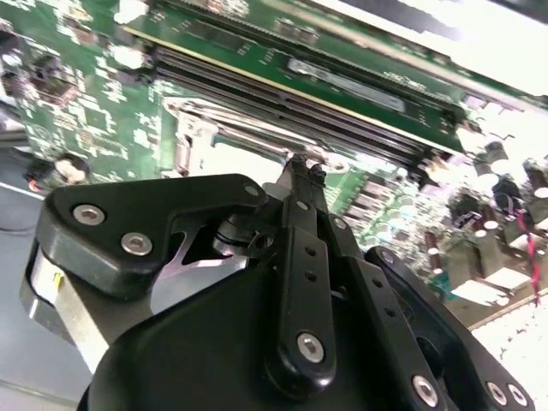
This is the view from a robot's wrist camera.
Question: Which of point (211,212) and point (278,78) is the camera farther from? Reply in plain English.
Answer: The more distant is point (278,78).

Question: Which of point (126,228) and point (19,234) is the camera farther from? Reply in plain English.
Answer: The more distant is point (19,234).

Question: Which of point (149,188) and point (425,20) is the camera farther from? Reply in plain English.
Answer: The more distant is point (149,188).

